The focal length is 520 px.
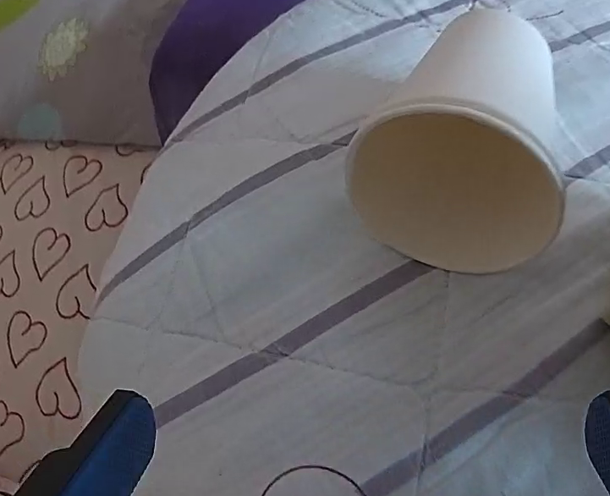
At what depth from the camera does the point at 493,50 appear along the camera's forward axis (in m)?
0.17

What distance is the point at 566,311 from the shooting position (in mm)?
173

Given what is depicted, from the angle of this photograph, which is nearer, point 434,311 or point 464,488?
point 464,488

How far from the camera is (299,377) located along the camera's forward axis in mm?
180

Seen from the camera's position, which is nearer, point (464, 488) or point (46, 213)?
point (464, 488)

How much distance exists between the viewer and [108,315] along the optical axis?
8.39 inches

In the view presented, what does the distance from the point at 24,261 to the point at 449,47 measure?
82.2 centimetres

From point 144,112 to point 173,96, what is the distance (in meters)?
0.29

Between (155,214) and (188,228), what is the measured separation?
0.02 meters

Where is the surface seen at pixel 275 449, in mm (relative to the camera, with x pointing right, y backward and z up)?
(-11, -168, -68)

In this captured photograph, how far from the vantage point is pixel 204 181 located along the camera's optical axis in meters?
0.23

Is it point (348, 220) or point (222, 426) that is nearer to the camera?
point (222, 426)

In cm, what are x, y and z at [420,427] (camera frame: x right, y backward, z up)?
(3.7, -16.4, -6.0)

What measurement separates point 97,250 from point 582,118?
0.72 metres

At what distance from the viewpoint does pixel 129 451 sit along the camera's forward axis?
0.326 feet

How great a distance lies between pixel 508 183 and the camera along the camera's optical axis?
15.6 cm

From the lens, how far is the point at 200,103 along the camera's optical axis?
26.9cm
